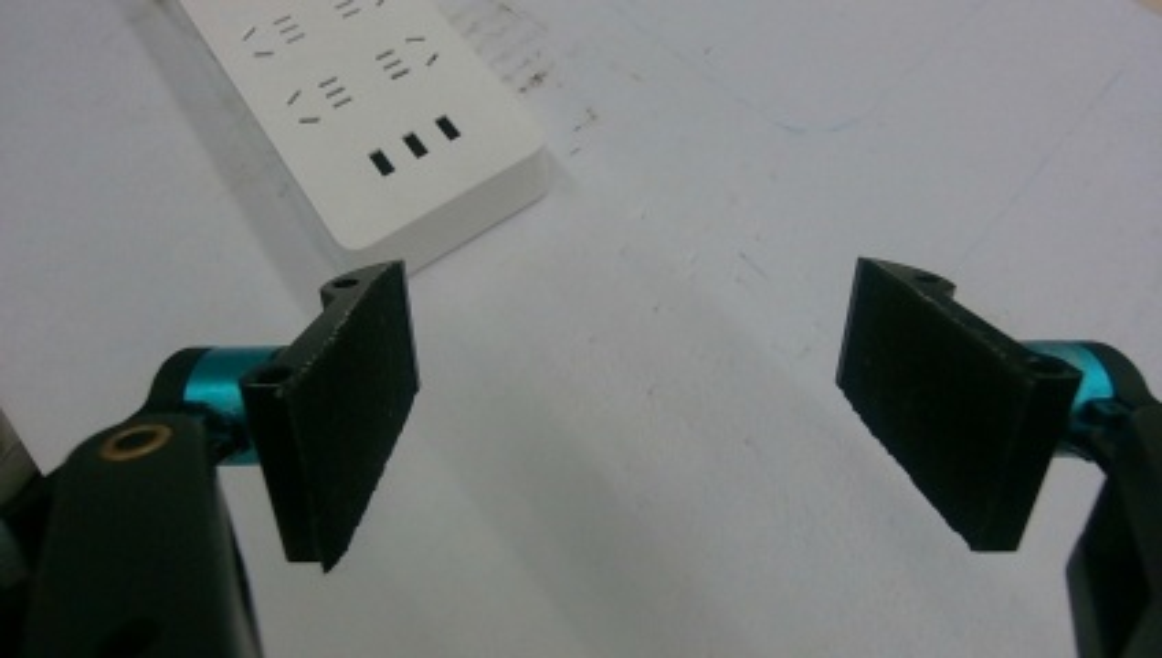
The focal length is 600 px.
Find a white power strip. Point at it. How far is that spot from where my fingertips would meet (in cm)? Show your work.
Where the fingertips would meet: pixel (627, 363), depth ≈ 11.2 cm
White power strip: pixel (409, 143), depth ≈ 21.9 cm
Ahead = object depth - fingertip depth = 21.9 - 11.2 = 10.7 cm
Right of the fingertips ≈ -7.2 cm
Down from the fingertips ≈ -7.4 cm
Total distance = √(ahead² + right² + down²) = √(10.7² + (-7.2)² + (-7.4)²) = 14.9 cm
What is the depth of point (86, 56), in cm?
27.4
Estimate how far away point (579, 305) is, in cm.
22.6
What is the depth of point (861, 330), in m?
0.108
